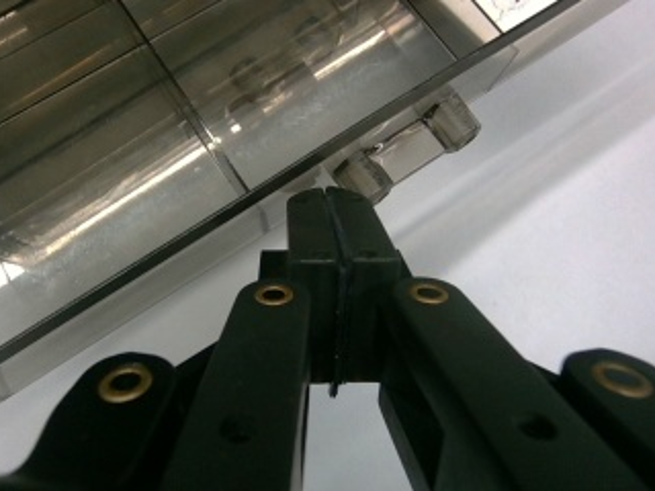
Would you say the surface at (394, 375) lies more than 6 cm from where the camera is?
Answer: Yes.
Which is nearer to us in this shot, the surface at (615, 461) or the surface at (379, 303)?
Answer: The surface at (615, 461).
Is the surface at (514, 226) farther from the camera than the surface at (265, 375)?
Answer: Yes.
